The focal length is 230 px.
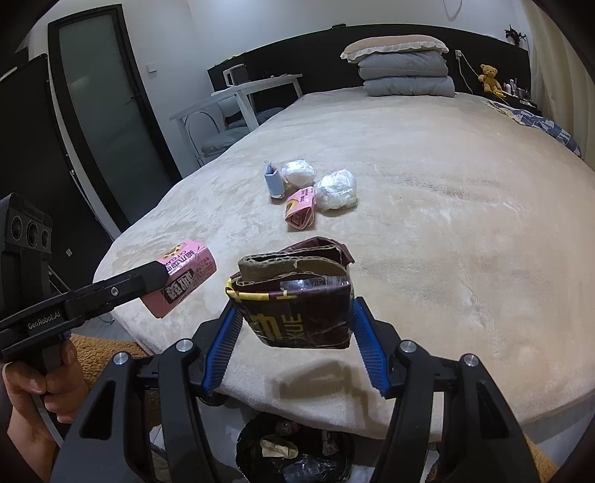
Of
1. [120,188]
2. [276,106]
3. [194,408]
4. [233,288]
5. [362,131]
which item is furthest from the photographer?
[276,106]

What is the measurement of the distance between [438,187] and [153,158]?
1.81 m

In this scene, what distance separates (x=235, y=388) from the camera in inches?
7.22

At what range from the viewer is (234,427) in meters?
0.48

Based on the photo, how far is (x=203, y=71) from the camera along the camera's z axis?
163.1 centimetres

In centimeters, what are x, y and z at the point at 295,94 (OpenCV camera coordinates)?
(1.1, -131.4, 166.3)

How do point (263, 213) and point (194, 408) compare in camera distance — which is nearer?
point (194, 408)

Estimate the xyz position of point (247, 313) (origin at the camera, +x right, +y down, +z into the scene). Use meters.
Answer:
(-0.022, 0.032, 0.104)

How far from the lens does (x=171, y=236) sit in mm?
362

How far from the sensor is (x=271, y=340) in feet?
0.38

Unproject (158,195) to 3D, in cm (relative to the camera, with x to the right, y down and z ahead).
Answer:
(-105.0, -39.4, 151.7)

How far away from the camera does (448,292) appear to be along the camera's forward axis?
0.17 meters

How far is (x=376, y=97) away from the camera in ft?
3.55

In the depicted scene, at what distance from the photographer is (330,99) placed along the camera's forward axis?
1.23 metres

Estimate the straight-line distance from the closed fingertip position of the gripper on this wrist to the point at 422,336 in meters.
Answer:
0.12

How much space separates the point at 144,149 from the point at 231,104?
2.744 feet

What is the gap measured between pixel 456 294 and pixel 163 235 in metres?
0.45

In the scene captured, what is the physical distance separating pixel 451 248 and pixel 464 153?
0.28m

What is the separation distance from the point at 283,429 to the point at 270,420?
0.05 m

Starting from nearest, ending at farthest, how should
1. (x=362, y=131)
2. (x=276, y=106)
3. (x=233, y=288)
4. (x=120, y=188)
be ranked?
(x=233, y=288)
(x=362, y=131)
(x=120, y=188)
(x=276, y=106)

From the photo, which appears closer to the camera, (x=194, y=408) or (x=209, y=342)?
(x=194, y=408)

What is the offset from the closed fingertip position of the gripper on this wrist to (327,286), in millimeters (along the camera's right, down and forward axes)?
(12, -20, -36)

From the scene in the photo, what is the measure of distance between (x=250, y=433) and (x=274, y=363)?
0.38 meters

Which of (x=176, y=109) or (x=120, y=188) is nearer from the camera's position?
(x=120, y=188)

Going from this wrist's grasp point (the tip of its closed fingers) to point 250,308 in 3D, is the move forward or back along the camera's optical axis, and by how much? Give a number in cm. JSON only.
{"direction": "back", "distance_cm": 2.9}

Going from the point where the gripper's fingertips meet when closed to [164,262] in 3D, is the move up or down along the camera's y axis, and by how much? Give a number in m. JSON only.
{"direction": "up", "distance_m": 0.025}

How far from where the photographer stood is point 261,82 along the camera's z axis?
103.1 centimetres
